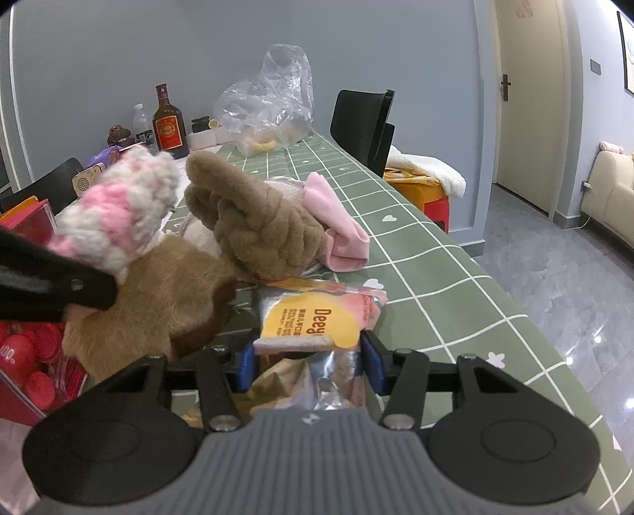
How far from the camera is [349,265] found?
0.754 ft

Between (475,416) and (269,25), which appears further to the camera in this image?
(269,25)

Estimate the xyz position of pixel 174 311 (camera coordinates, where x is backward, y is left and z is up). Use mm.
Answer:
(-151, 77, -25)

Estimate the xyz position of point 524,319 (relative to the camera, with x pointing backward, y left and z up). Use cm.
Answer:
(-16.0, -14.1, -3.6)

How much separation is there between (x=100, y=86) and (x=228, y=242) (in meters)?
1.13

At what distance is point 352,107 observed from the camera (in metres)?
0.67

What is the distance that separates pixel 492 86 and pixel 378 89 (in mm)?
581

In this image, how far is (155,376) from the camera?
70mm

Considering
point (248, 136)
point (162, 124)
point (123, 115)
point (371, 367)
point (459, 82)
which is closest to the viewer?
point (371, 367)

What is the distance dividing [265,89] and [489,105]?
99.8 centimetres

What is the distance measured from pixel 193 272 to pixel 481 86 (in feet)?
4.54

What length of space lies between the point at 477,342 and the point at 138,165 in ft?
0.69

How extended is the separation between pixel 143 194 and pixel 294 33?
40.10 inches

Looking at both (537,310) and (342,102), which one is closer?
(342,102)

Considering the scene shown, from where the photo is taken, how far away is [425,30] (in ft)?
2.69

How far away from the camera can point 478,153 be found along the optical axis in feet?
3.77

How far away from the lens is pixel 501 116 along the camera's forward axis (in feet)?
6.36

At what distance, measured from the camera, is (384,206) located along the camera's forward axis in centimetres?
31.6

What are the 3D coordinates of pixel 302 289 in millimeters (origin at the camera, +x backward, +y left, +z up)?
(-158, 6, -12)

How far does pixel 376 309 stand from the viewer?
0.16m

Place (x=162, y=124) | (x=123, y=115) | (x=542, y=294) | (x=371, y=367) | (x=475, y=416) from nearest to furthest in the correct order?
1. (x=475, y=416)
2. (x=371, y=367)
3. (x=162, y=124)
4. (x=123, y=115)
5. (x=542, y=294)

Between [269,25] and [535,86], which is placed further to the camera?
[535,86]

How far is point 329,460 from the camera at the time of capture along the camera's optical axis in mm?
42
